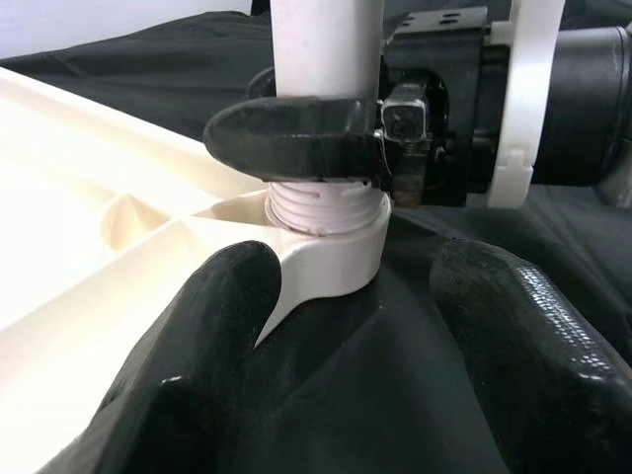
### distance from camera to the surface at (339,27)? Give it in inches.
4.4 in

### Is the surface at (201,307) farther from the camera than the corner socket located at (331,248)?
No

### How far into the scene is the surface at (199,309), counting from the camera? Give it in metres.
0.067 m

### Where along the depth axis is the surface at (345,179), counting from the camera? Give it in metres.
0.116 m

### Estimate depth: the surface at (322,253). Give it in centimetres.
15.0 cm

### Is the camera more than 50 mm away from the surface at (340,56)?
Yes

